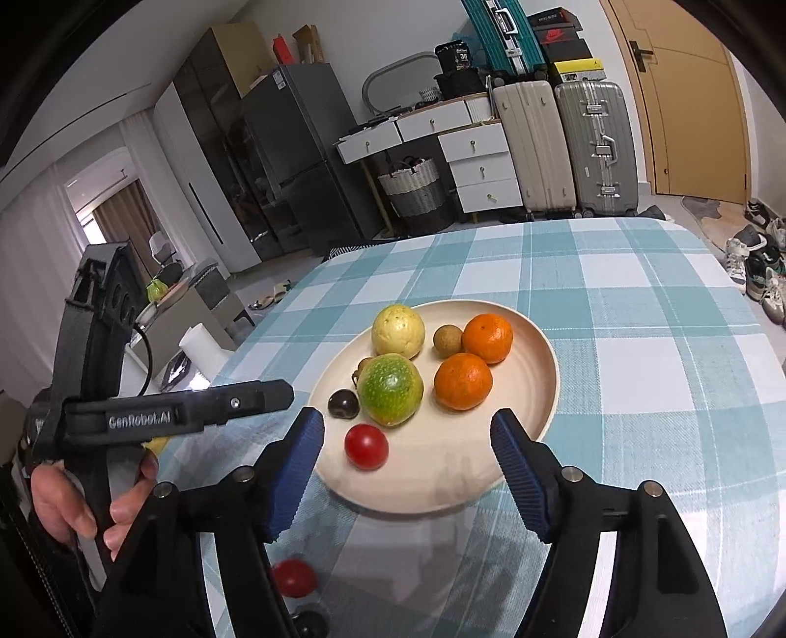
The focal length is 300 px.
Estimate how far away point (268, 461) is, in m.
0.083
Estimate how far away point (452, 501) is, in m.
0.169
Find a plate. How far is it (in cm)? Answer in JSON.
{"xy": [440, 464], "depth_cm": 19.9}
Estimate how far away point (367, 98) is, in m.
1.795
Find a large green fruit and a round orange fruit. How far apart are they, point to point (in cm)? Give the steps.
Large green fruit: pixel (388, 384), depth ≈ 21.3 cm
Round orange fruit: pixel (462, 380), depth ≈ 20.7 cm
Gap in the image plane ≈ 5.2 cm
Depth gap = 21.3 - 20.7 = 0.6 cm
Distance = √(gap in the image plane² + depth gap²) = √(5.2² + 0.6²) = 5.2 cm
